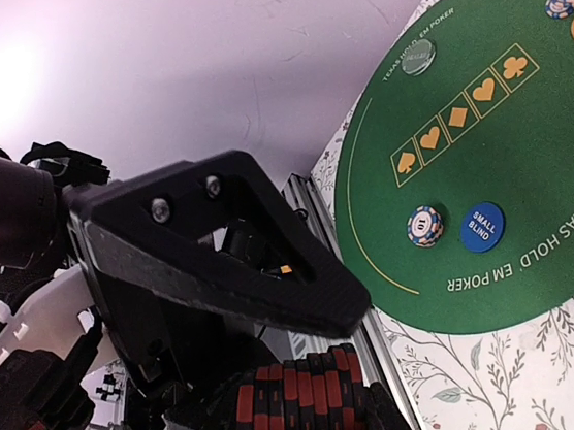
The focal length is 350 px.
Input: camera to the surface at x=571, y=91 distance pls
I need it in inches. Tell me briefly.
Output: About 9.2 inches from the camera.
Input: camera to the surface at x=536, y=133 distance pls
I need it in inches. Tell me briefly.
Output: About 10.3 inches from the camera.
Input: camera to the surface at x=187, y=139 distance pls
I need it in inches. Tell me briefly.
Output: About 26.1 inches from the camera.
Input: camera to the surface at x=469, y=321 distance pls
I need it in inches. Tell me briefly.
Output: About 10.8 inches from the camera.
